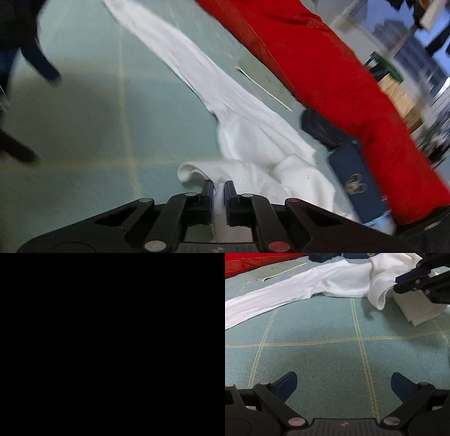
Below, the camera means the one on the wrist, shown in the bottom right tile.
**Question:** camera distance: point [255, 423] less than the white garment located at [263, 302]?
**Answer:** yep

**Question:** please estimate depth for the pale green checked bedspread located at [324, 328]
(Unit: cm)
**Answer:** The pale green checked bedspread located at [324, 328] sits about 26.5 cm away.

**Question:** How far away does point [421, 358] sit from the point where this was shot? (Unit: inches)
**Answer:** Its depth is about 8.5 in.

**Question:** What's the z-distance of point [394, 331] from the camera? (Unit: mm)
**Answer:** I'd estimate 256 mm.

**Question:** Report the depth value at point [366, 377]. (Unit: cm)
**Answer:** I'd say 19.9 cm.

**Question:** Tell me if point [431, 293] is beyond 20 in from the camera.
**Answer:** nope

